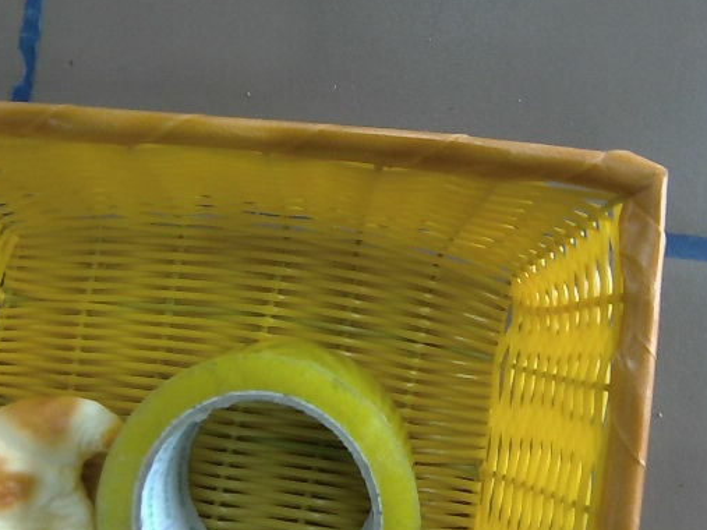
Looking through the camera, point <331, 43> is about 284 mm away.
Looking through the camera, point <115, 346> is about 274 mm away.
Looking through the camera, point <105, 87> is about 291 mm away.
